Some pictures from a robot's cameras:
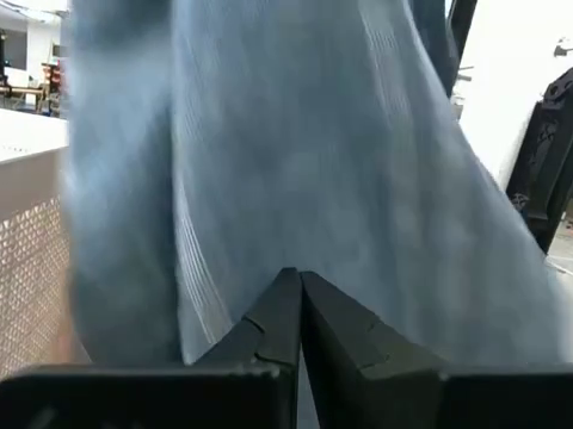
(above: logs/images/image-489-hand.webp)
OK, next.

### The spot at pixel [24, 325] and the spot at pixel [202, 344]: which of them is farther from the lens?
the spot at pixel [24, 325]

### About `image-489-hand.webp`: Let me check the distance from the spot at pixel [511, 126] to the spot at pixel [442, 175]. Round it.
384 centimeters

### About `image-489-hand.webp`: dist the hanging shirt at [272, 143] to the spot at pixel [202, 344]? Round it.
6 centimeters

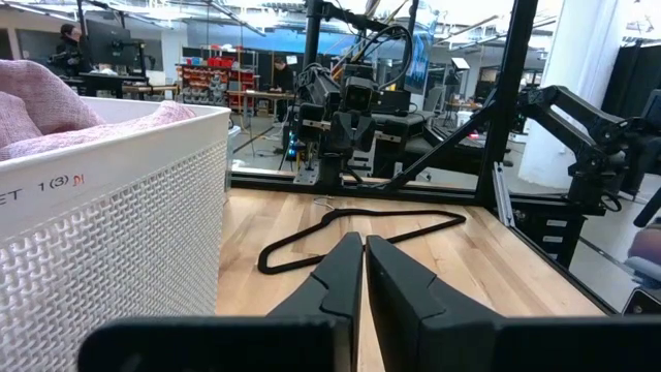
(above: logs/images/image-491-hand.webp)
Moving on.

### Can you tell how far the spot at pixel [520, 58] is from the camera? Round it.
67 centimeters

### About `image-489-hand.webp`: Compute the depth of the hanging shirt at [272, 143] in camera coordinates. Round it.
11 centimeters

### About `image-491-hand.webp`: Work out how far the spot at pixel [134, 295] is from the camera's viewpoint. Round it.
18 centimeters

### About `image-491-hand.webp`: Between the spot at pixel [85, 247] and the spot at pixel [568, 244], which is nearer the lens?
the spot at pixel [85, 247]

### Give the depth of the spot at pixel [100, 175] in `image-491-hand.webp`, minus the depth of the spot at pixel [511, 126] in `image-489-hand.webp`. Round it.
-325 centimeters

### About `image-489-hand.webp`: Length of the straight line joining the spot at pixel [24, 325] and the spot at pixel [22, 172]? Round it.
8 centimeters

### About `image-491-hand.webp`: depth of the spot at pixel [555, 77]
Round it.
311 centimeters

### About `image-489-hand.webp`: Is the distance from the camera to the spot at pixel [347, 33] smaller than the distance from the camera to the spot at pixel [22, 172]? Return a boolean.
true

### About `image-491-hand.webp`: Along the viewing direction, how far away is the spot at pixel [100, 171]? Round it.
14 centimeters

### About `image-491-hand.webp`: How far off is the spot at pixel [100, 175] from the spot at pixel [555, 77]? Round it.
383 centimeters

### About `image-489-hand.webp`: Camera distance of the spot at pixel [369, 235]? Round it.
12 centimeters

